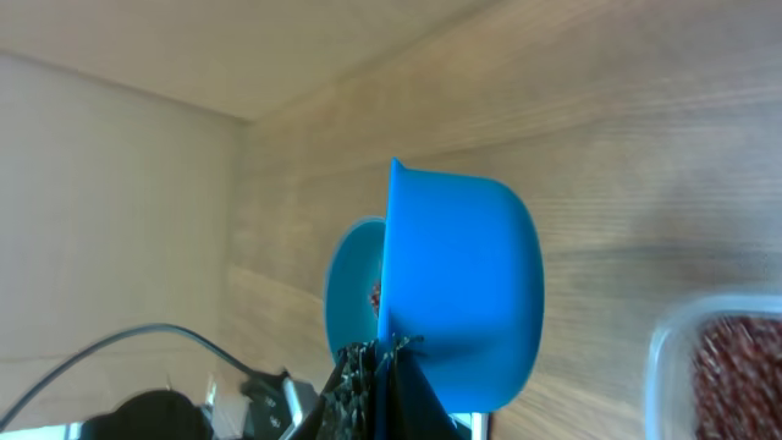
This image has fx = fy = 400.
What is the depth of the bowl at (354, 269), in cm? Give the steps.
True span ≈ 5.1 cm
Opposite edges: (326, 287), (371, 290)
Apparent span = √((371 − 326)² + (290 − 287)²) = 45 px
Distance from the camera = focal length × true span ÷ apparent span = 400 × 5.1 ÷ 45 = 45.3 cm
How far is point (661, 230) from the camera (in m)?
0.277
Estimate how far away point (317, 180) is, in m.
0.698
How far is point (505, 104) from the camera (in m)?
0.396
